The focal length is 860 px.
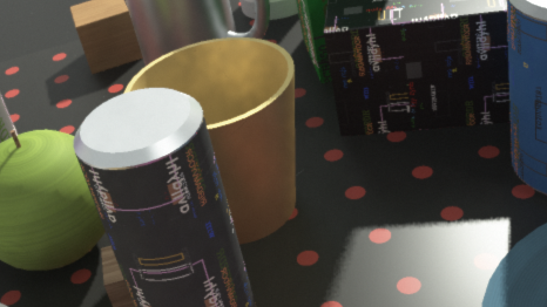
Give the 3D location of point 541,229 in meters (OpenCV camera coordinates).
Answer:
(0.126, 0.036, 0.413)

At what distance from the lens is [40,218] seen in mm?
437

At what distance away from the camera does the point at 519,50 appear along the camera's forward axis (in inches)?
16.54

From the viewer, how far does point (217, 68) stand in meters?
0.489

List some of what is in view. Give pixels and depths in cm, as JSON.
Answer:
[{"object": "block", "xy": [106, 32], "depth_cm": 65.0}, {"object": "can", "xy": [171, 232], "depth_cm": 33.8}, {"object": "box", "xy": [420, 48], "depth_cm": 49.3}]

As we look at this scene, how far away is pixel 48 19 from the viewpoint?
2756 mm

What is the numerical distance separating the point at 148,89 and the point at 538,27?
0.182 metres

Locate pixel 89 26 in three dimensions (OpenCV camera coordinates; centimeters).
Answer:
(-13.9, -9.6, 64.4)

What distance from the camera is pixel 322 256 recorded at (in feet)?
1.482

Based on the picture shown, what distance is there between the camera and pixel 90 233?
45.8cm

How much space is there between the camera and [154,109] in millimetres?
340

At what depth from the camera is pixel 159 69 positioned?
1.563 feet
